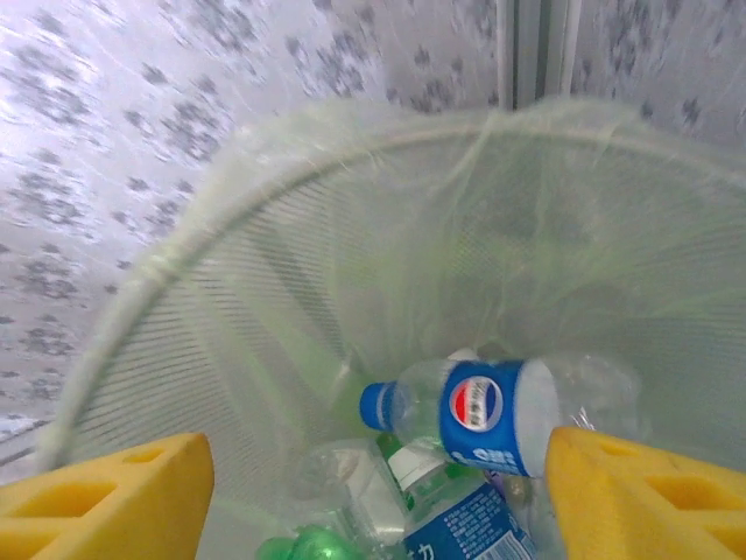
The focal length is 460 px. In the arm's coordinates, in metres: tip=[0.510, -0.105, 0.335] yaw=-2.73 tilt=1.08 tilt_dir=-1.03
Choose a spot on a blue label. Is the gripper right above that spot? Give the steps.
Blue label: pixel (478, 530)
Going straight down, the gripper lands at: (461, 542)
Gap right in the image ≈ 0.010 m
Gap up in the image ≈ 0.005 m
Image right, in the arm's axes = (cos(yaw), sin(yaw)) = (cos(-2.73), sin(-2.73)) = (-0.916, -0.400)
Image up, in the arm's axes = (-sin(yaw), cos(yaw)) = (0.400, -0.916)
Move = gap right × image right + gap up × image up = 0.010 × (-0.916, -0.400) + 0.005 × (0.400, -0.916) = (-0.007, -0.009) m
Goal = tip + move = (0.510, -0.105) + (-0.007, -0.009) = (0.503, -0.114) m
Length of the move = √((-0.007)² + (-0.009)²) = 0.011 m
Lined up (within 0.02 m)? 0.011 < 0.02, so yes
